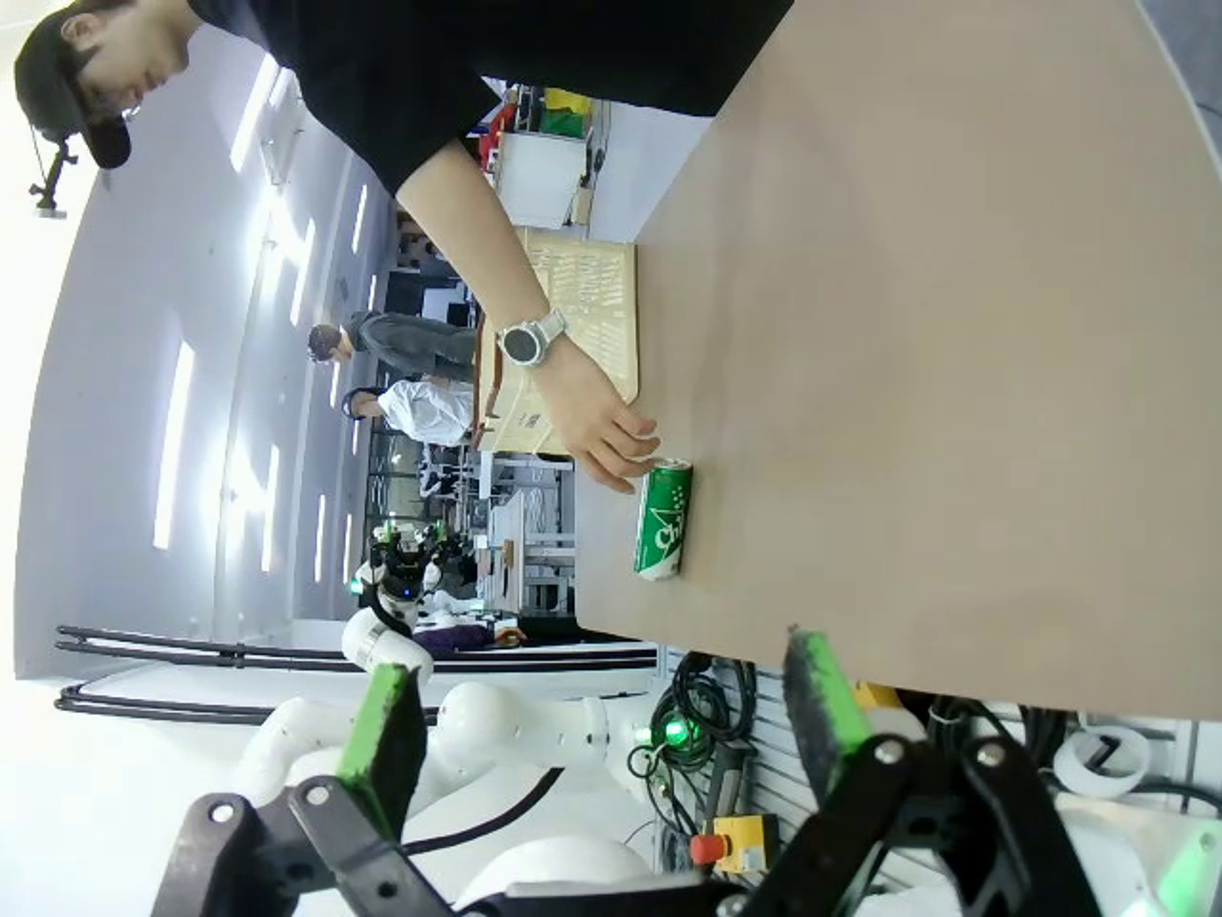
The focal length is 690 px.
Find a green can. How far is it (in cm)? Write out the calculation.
Location: (669, 486)
Edge pixels: (654, 580), (670, 459)
Apparent size = sqrt((670 - 654)^2 + (580 - 459)^2) = 122 px
Physical size ≈ 14.5 cm
Distance = focal length * physical size / apparent size = 690 * 14.5 / 122 = 82.0 cm
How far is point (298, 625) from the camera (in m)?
5.421
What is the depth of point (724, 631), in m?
0.660
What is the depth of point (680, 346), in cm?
81.3
